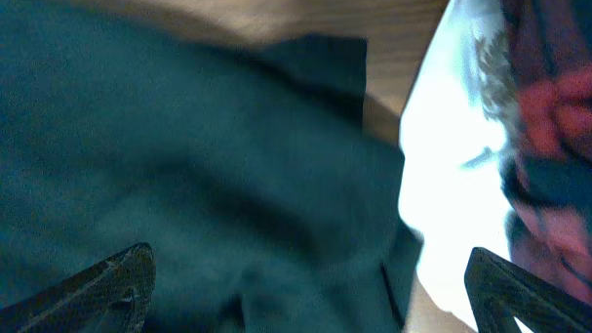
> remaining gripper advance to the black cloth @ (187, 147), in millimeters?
107
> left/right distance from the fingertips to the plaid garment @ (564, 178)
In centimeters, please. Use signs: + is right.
10.6
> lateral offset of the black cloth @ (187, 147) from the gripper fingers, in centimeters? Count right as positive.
-7.5
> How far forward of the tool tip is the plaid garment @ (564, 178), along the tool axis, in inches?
1.7
